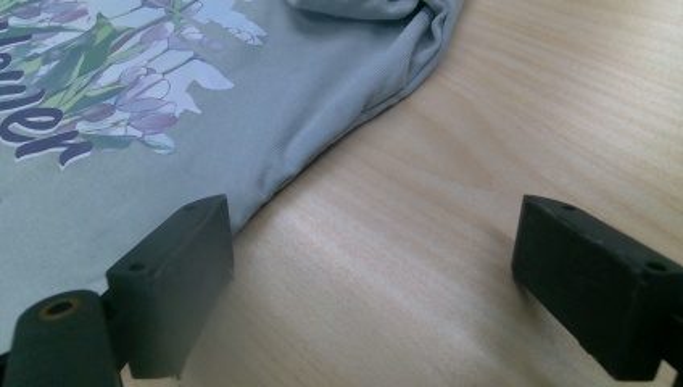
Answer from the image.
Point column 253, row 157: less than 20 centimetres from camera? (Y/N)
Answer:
Y.
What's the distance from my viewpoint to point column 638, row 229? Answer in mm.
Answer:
Around 106 millimetres.
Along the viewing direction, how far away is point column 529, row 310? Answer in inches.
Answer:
That's 3.7 inches.
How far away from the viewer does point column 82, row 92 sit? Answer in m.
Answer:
I'd say 0.133 metres.
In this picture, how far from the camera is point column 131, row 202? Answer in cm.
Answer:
I'd say 11.0 centimetres.
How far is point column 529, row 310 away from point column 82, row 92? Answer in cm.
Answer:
Best guess: 17.0 centimetres.
